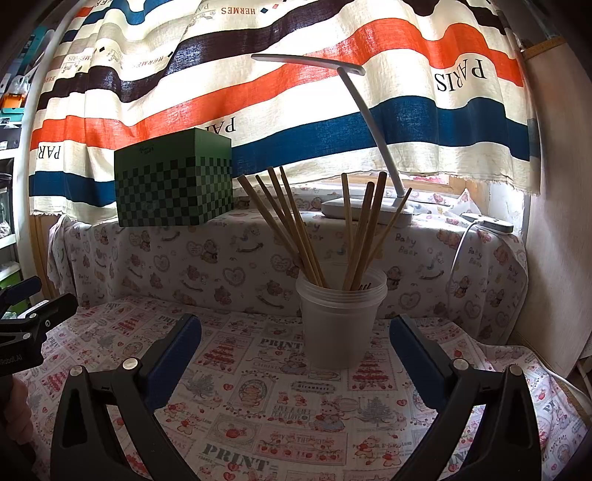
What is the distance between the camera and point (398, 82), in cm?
21.3 cm
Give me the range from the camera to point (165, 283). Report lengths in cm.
33.7 cm
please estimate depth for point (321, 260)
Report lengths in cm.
29.7 cm
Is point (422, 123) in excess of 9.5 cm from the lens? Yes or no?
yes
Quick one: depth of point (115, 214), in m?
0.360 m
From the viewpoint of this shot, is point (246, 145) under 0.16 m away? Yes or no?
no
